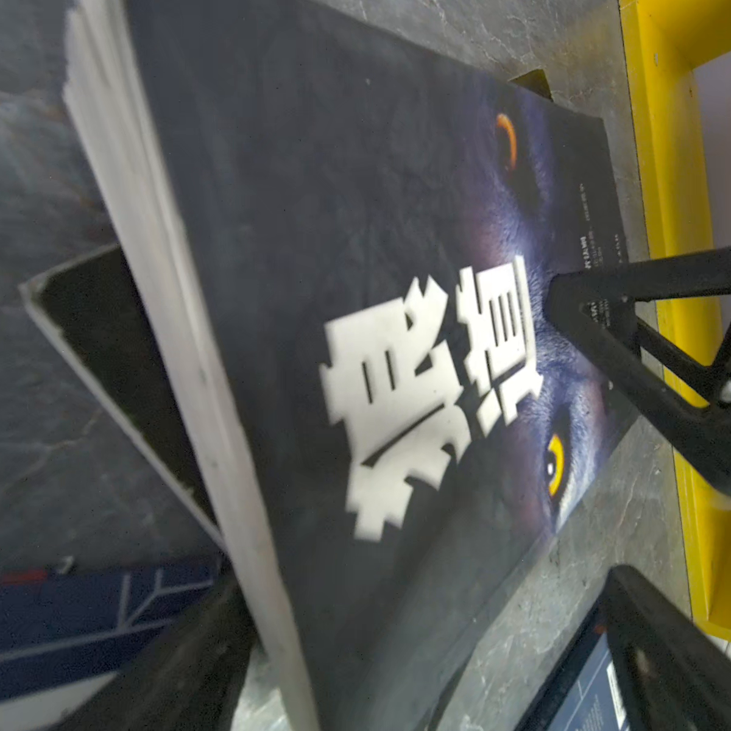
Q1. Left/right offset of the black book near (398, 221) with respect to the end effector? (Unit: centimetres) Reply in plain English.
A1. Should be 0.4 cm to the left.

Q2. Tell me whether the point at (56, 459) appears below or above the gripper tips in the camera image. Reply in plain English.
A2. In the camera image, the point at (56, 459) is above the gripper tips.

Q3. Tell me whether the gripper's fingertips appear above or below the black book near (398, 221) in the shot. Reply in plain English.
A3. In the shot, the gripper's fingertips are below the black book near (398, 221).

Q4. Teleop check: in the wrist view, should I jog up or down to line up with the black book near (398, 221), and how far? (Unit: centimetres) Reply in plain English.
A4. That's 7.2 cm up, gripper frame.

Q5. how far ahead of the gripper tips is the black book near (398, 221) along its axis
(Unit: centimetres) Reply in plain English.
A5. The black book near (398, 221): 3.7 cm.

